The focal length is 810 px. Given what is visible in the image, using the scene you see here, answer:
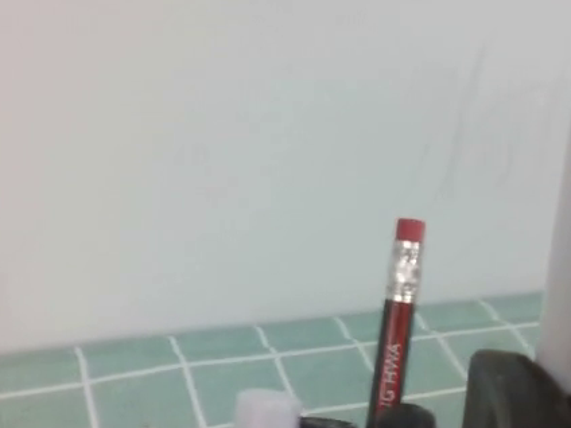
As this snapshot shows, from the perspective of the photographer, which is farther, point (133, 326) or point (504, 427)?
point (133, 326)

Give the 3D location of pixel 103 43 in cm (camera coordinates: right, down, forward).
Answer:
(-7.7, -7.2, 34.8)

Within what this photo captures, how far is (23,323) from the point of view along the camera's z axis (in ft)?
1.324

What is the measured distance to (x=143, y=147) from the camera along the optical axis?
1.240 feet

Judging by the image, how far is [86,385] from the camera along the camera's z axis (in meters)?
0.394

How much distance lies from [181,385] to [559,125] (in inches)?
9.80

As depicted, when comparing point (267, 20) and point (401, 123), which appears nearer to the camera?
point (267, 20)

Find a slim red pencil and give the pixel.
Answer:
[395,326]

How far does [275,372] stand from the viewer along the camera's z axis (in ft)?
1.373

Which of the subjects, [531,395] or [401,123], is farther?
[401,123]

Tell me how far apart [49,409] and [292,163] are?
0.167m

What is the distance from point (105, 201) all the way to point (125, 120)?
0.138ft

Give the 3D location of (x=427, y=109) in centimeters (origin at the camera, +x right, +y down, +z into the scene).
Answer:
(7.2, -5.3, 42.2)

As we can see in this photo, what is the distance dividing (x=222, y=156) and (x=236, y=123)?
0.060ft

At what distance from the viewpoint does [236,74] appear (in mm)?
376

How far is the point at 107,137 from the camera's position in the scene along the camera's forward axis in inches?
14.55

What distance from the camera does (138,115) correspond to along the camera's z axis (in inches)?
14.54

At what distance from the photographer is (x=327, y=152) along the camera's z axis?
41.5cm
